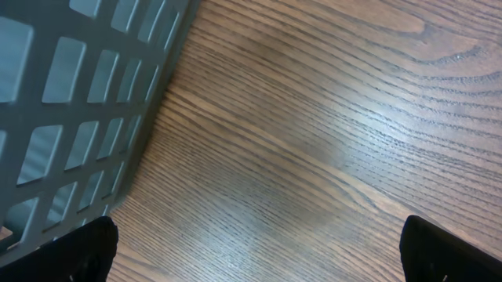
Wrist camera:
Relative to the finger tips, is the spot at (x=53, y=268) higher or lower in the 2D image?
lower
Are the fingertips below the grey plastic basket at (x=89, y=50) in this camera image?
yes
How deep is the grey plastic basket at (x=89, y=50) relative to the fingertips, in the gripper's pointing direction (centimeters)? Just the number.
4.3
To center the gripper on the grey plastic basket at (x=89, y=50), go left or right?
left
